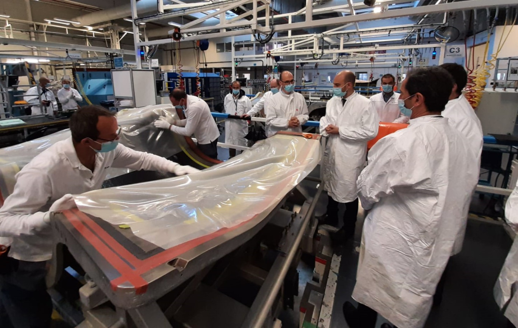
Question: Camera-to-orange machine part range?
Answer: 3.39 m

